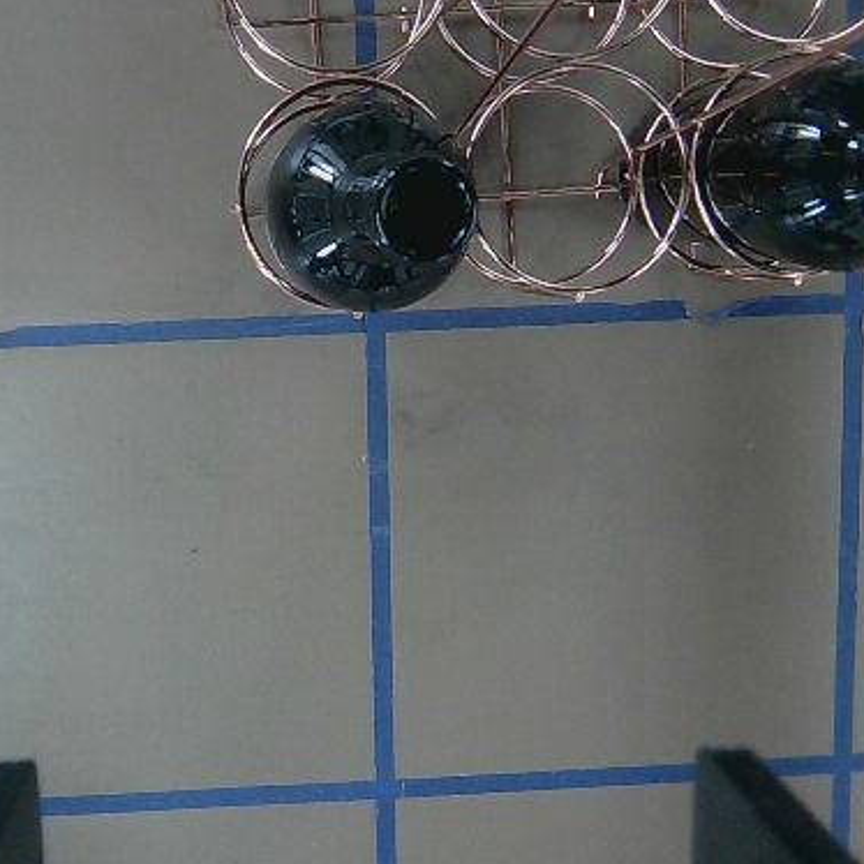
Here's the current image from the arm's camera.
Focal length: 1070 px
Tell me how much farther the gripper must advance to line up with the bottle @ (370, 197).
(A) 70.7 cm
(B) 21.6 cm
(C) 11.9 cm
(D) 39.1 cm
(C) 11.9 cm
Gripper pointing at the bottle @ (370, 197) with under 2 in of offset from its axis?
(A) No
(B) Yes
(A) No
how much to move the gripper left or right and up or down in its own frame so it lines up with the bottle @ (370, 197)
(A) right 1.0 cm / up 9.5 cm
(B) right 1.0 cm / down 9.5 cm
(A) right 1.0 cm / up 9.5 cm
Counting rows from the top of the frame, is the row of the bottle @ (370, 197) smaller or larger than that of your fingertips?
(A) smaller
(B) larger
(A) smaller
